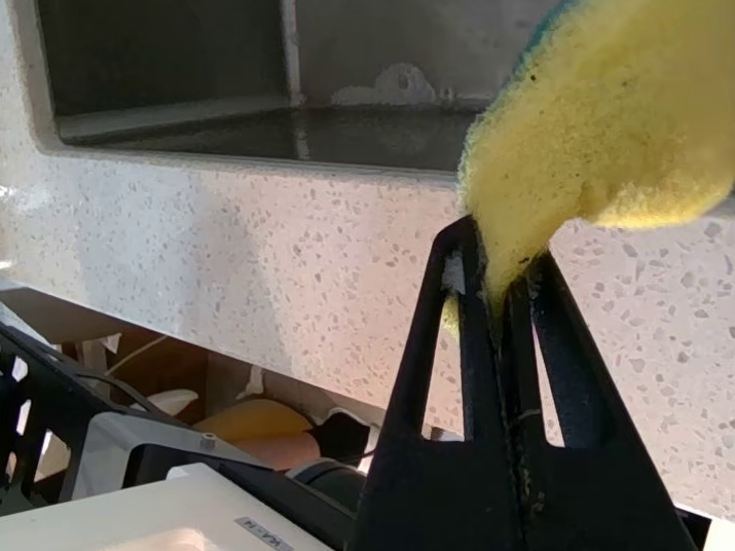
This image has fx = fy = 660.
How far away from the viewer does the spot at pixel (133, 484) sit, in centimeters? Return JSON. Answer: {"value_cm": 46.3}
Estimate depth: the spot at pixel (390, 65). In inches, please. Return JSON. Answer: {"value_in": 20.0}
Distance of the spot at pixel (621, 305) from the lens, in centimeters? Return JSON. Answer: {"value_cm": 20.5}
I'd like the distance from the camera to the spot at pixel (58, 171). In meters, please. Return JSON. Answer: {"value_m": 0.425}
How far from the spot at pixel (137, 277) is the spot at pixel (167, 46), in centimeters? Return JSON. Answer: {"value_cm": 20.0}
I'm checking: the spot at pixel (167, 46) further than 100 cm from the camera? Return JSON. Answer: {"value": false}
